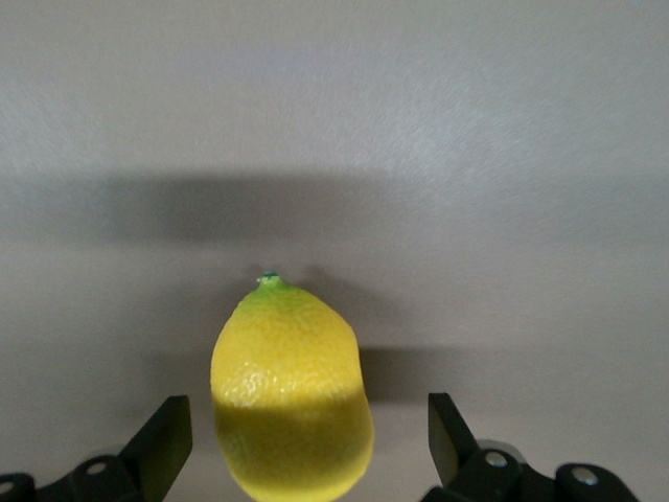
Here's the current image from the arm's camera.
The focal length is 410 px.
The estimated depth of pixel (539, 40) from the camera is 160 millimeters.
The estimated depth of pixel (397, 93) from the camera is 165 millimeters.
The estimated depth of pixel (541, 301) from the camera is 182 millimeters.
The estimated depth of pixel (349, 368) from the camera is 149 millimeters.
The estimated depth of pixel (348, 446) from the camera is 140 millimeters.
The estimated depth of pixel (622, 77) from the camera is 162 millimeters.
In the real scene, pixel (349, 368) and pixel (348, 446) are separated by 26 millimeters, point to point.
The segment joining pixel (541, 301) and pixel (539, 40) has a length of 110 millimeters.
